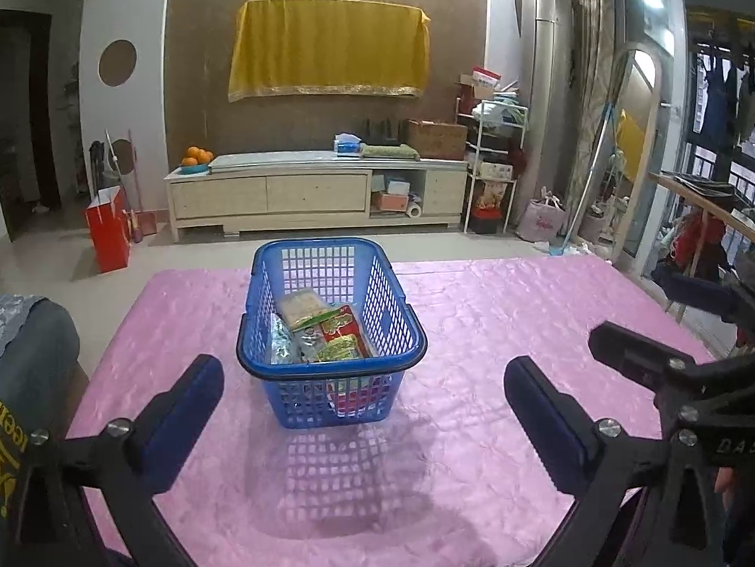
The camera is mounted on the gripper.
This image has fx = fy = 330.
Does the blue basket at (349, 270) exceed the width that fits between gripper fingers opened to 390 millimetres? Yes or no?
No.

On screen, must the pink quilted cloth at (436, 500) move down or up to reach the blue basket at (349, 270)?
up

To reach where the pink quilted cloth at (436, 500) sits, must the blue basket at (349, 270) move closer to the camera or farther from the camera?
closer

